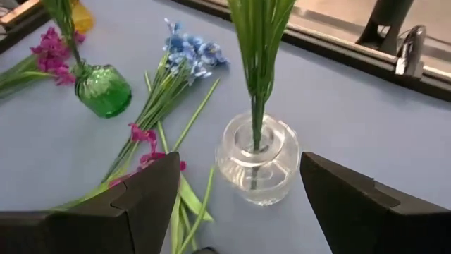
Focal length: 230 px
Question: Straight-line distance, gripper fingertips to the green stem at (216, 82)?
Answer: 0.236 metres

